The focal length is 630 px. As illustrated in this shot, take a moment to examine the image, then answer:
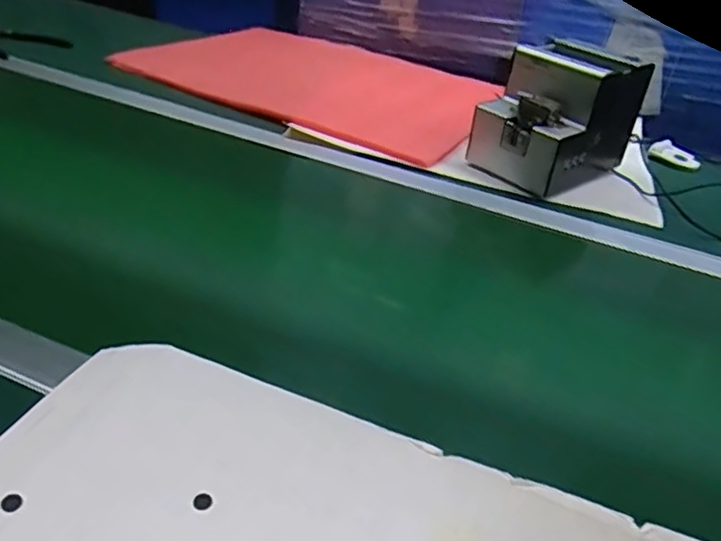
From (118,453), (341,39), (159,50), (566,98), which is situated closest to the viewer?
(118,453)

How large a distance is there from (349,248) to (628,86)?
61.6 cm

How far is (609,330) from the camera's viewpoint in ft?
4.044

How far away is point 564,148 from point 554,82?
0.270 ft

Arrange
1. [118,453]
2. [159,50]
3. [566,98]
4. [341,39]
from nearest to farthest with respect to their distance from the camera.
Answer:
[118,453] < [566,98] < [159,50] < [341,39]

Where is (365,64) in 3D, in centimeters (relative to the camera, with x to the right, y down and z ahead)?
(0.9, -37.2, 113.7)

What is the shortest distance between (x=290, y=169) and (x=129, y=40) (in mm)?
375

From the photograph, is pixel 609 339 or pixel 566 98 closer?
pixel 566 98

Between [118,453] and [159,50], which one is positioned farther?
[159,50]

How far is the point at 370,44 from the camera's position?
1.152 m

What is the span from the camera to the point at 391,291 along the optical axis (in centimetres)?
124.8

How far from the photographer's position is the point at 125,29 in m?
1.020

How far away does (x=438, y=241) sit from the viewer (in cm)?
121.1

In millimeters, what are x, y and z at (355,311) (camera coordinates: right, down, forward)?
(-10, 83, 1268)

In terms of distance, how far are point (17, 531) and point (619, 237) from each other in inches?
25.44

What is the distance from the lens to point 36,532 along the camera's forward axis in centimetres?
33.4

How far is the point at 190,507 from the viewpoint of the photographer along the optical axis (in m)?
0.358

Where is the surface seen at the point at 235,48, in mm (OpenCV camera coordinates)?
(-218, -386, 1095)

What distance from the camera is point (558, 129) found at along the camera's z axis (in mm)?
726

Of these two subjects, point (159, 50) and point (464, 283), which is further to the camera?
point (464, 283)

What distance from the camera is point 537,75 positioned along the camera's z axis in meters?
0.755

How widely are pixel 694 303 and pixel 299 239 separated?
2.528 ft

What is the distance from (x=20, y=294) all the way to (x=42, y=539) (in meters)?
1.372
